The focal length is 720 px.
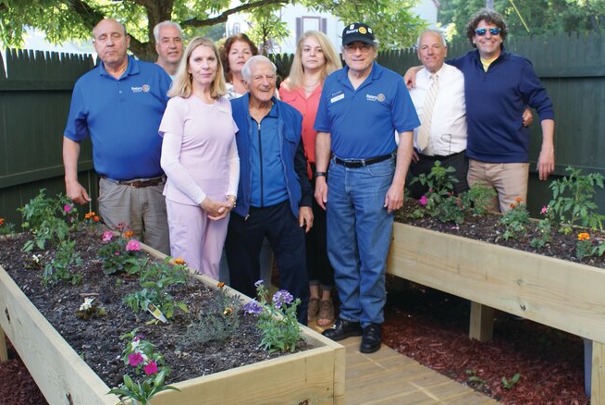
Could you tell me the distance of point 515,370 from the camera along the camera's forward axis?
3.94 metres

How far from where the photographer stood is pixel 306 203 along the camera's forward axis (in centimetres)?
442

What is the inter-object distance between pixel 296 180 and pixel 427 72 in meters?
1.20

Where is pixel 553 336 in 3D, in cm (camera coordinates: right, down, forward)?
(156, 83, 442)

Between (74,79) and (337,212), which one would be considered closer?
(337,212)

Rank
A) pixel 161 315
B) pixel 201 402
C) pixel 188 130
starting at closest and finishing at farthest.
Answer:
1. pixel 201 402
2. pixel 161 315
3. pixel 188 130

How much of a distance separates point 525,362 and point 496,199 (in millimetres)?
1194

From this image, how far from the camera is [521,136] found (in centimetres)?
451

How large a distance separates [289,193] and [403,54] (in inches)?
121

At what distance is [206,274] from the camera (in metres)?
4.14

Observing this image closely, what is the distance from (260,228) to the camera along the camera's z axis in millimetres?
4249

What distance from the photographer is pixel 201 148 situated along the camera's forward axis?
384cm

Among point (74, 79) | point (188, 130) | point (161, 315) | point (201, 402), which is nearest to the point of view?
point (201, 402)

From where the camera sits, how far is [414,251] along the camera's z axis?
4333mm

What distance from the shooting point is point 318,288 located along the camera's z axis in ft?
17.2

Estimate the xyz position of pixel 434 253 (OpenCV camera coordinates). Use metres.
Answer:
(0.77, 0.30, 4.17)

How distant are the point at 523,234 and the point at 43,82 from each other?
4.11 meters

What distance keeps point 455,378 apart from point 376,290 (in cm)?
78

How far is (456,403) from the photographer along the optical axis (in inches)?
142

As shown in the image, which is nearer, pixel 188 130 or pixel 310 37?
pixel 188 130

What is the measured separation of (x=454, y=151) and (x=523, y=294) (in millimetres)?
1351

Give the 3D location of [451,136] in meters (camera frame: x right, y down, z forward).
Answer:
(0.96, -0.42, 4.61)

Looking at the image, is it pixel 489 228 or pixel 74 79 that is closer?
pixel 489 228
